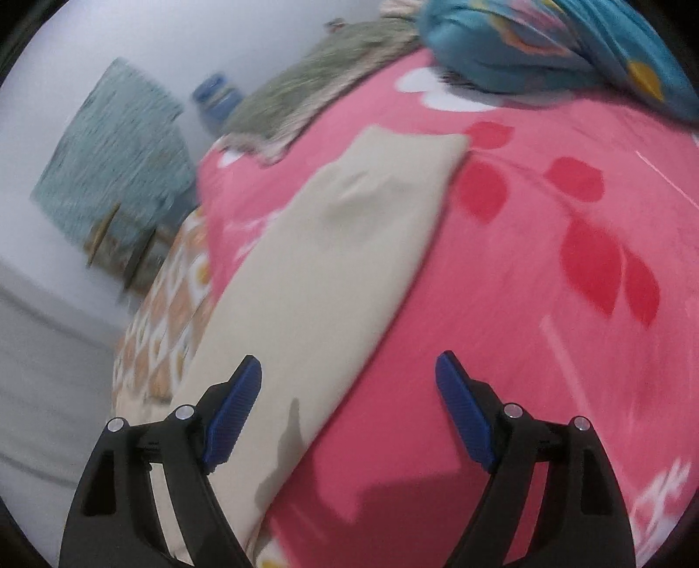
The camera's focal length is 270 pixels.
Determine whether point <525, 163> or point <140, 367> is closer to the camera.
point <525, 163>
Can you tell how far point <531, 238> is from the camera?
128 mm
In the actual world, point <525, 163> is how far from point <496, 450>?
188 mm
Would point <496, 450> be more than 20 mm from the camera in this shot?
yes
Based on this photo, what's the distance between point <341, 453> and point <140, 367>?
531 mm
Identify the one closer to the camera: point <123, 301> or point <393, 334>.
point <393, 334>
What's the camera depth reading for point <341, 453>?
127 mm
